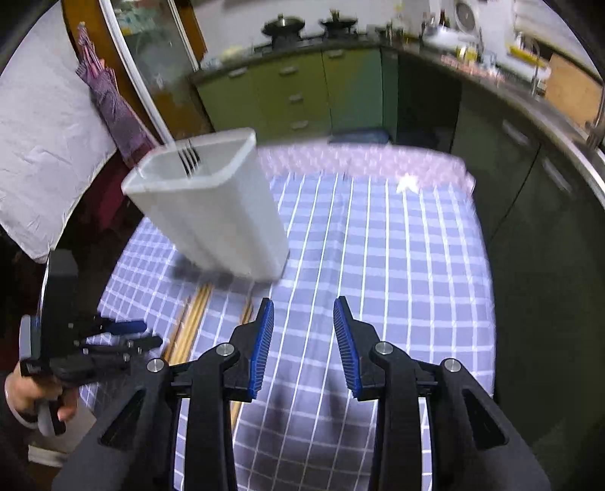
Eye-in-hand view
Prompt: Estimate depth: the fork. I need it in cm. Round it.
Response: 20

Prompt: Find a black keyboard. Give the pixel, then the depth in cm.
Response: Not in this picture.

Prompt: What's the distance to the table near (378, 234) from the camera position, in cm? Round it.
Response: 28

